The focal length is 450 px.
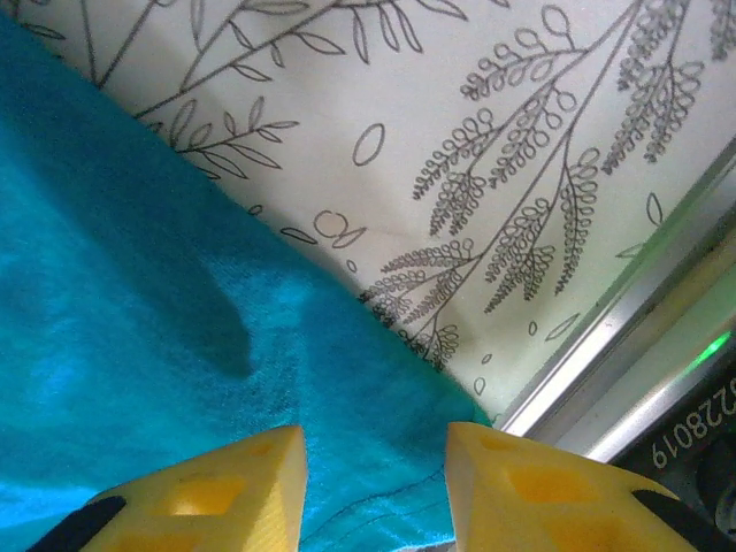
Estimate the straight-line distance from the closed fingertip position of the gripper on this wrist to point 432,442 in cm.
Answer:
2.4

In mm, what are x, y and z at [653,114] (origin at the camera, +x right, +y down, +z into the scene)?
(45, -26, 71)

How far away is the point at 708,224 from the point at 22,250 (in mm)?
140

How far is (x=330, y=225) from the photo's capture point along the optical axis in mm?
84

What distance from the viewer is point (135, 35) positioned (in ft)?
0.218

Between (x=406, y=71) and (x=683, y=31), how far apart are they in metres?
0.040

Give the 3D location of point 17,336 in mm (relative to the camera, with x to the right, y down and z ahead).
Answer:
(-75, 13, 95)

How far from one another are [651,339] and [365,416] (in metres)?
0.074

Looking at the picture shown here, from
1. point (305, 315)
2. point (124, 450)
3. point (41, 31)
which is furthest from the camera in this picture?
point (124, 450)

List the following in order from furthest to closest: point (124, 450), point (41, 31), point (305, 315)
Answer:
point (124, 450)
point (305, 315)
point (41, 31)

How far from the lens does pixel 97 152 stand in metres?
0.075

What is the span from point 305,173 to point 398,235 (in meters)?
0.020

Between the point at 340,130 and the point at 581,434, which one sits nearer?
the point at 340,130

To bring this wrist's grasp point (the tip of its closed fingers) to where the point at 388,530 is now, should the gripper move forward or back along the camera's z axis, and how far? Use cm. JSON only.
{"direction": "forward", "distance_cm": 3.6}

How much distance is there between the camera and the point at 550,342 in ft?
0.322

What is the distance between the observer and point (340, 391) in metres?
0.104

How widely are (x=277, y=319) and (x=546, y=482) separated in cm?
5.8

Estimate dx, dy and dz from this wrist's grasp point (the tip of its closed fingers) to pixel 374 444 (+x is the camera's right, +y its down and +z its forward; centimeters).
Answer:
(0.0, 0.7, 1.9)

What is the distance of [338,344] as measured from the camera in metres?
0.097

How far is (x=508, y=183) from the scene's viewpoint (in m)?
0.078

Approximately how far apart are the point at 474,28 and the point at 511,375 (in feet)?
0.241

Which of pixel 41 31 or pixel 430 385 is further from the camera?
pixel 430 385

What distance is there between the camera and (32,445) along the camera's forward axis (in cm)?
11.2

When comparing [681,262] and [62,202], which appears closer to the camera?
[62,202]

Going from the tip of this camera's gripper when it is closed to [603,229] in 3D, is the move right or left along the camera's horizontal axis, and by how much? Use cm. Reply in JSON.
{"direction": "right", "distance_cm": 4.2}

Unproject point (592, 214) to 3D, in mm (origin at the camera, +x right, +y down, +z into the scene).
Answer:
(40, -11, 81)

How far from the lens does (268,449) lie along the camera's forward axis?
3.12 inches
